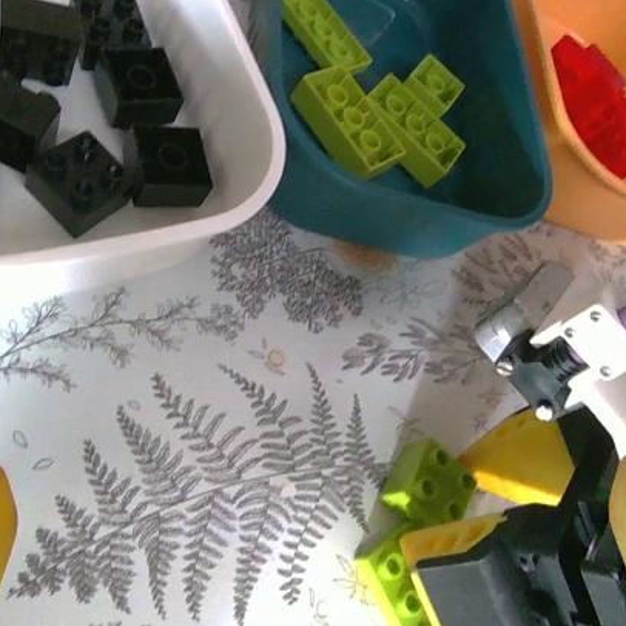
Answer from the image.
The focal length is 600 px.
### Suppose the green brick at (310, 16) is to be moved into the lime square brick at (434, 147)'s column of the photo. Is the needed shift toward the right?
Yes.

### Swiping on a touchscreen showing this image from the lime square brick at (434, 147) straight over to the green brick at (310, 16), would the swipe go left or right?
Left.

### Which of the green brick at (310, 16) or the lime square brick at (434, 147) would a wiper moving upward from the image's bottom border reach sooner?
The lime square brick.

